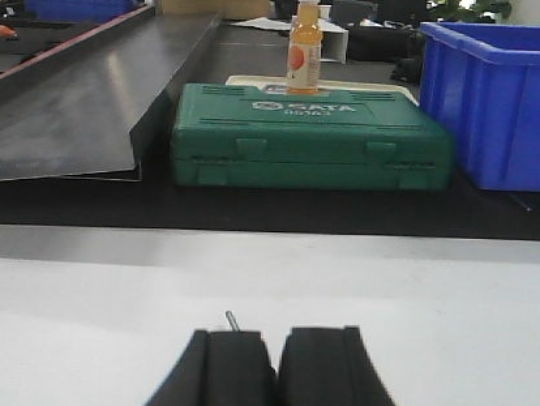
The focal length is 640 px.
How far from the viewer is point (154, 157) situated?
0.78m

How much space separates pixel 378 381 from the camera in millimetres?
102

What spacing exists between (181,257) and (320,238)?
0.16 meters

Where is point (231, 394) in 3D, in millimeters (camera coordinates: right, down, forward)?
(-6, 28, 95)

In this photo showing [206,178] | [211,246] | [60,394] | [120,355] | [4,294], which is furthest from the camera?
[206,178]

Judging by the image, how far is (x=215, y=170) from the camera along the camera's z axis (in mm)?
753

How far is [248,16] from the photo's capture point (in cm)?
264.1

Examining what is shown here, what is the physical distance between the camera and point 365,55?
1.78m

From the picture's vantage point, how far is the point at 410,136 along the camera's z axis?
760 mm

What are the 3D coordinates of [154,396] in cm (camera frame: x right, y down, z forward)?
(-1.8, 3.0, 10.0)

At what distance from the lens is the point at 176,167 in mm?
750

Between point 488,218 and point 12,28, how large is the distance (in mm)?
2302

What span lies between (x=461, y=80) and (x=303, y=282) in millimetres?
390

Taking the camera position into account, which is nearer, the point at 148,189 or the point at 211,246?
the point at 211,246

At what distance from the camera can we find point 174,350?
1.692 ft

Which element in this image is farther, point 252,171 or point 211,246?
point 252,171

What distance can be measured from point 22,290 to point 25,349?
97 mm

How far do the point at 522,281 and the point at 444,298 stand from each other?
101mm

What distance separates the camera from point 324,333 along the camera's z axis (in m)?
0.11

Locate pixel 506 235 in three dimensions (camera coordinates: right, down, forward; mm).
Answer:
(279, 39, 760)

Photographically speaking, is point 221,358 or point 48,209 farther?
point 48,209

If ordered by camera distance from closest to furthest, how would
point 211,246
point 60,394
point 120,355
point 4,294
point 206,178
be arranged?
1. point 60,394
2. point 120,355
3. point 4,294
4. point 211,246
5. point 206,178

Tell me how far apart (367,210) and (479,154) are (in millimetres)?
160
